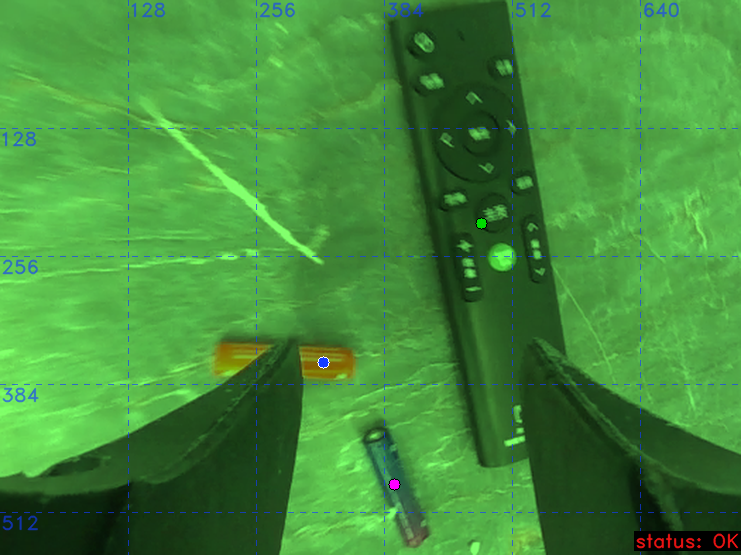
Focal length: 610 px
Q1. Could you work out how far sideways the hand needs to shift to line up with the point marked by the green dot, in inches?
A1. 0.9 inches right, approximately.

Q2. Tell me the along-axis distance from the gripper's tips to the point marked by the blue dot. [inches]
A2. I'd say 0.8 inches.

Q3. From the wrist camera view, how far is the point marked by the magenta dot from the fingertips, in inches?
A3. approx 3.0 inches

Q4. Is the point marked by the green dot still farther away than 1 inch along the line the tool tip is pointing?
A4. Yes

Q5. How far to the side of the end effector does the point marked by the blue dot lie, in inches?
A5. 1.1 inches left.

